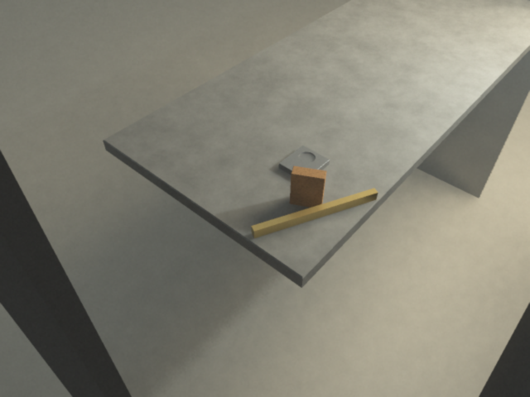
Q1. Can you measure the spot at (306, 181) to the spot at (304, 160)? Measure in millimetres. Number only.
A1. 129

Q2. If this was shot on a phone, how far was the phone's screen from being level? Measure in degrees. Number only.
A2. 44

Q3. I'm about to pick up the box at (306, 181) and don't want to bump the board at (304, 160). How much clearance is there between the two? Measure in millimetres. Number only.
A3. 37

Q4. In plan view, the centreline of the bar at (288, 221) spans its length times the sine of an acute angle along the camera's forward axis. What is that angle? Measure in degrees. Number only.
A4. 22

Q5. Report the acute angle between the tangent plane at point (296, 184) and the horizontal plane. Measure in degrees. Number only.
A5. 90

